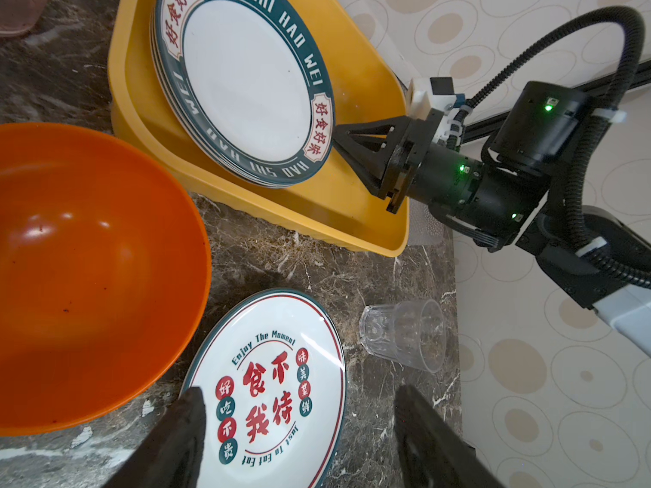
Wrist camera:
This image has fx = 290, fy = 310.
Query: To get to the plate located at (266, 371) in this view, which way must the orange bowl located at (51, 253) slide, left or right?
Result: right
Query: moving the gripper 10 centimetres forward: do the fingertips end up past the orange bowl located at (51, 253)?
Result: yep
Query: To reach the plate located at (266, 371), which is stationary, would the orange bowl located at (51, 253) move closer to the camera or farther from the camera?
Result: farther
